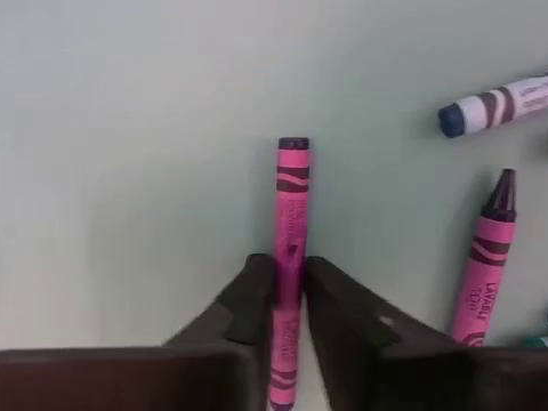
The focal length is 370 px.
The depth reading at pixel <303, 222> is 0.094 metres.
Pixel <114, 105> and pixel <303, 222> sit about 0.057 metres from each other.
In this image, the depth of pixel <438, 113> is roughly 0.089 metres.
